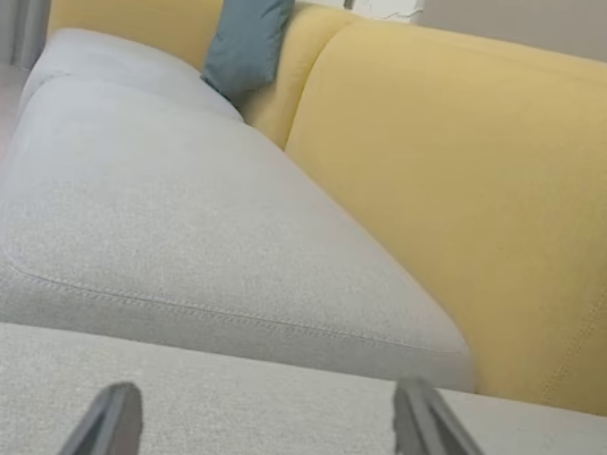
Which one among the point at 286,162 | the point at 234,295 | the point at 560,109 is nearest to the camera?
the point at 234,295

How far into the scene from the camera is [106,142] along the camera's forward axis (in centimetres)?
94.8

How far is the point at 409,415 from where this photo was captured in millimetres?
94

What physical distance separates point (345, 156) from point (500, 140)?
18.29 inches

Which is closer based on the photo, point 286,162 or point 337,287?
point 337,287

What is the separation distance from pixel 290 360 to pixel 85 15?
8.031 feet

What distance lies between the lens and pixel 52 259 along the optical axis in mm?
585

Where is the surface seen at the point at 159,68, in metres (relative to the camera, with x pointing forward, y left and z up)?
(2.075, 0.445, 0.482)

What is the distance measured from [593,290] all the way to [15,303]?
22.93 inches

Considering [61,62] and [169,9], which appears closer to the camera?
[61,62]

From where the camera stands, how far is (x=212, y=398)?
382 mm

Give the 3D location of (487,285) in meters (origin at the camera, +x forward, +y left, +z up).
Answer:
(0.834, -0.232, -0.074)

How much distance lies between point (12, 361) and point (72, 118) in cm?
75.4

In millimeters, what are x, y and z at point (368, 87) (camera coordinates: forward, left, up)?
(1331, -123, 264)

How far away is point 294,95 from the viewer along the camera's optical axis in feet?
5.723

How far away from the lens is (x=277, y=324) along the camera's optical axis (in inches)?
25.16

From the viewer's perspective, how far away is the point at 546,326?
73.7cm

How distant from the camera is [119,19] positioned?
8.934 ft

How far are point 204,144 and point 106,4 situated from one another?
6.077 ft

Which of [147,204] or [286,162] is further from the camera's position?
[286,162]

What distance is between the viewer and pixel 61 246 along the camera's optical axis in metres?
0.601

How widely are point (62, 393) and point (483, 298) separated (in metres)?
0.611

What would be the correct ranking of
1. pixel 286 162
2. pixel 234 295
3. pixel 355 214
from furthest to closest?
1. pixel 286 162
2. pixel 355 214
3. pixel 234 295
